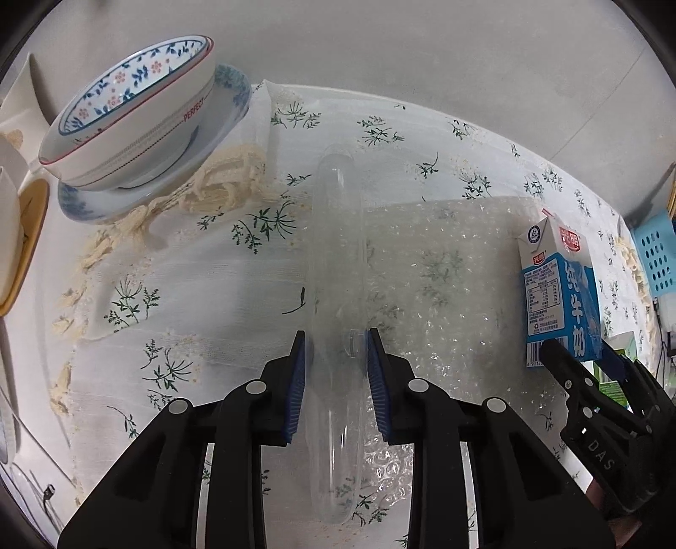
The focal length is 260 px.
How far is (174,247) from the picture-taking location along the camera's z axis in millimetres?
141

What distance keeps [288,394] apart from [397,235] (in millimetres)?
127

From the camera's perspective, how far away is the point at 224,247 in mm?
148

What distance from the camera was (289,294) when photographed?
148 mm

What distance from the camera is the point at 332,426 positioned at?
0.13 m

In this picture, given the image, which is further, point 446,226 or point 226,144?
point 446,226

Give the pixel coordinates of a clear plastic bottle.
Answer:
(338, 270)

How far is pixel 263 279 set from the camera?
0.15 metres

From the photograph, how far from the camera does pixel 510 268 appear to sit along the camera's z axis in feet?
0.58

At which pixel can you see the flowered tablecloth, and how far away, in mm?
(190, 270), 141 mm

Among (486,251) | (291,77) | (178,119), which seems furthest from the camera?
(291,77)

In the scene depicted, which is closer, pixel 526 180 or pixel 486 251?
pixel 486 251

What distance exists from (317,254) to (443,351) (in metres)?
0.10

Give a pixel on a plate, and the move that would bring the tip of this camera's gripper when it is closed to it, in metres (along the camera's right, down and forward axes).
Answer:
(228, 85), offset (-0.099, -0.214, 0.047)

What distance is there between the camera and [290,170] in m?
0.18

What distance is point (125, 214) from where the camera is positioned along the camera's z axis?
11.6 centimetres

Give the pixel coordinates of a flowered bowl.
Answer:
(127, 110)

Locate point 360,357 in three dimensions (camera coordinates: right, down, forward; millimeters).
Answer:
(13, 44, 138)

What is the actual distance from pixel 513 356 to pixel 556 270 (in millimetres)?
70

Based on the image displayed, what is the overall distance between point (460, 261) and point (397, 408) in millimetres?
131

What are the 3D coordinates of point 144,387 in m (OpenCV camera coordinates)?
(-0.118, 0.068, 0.118)
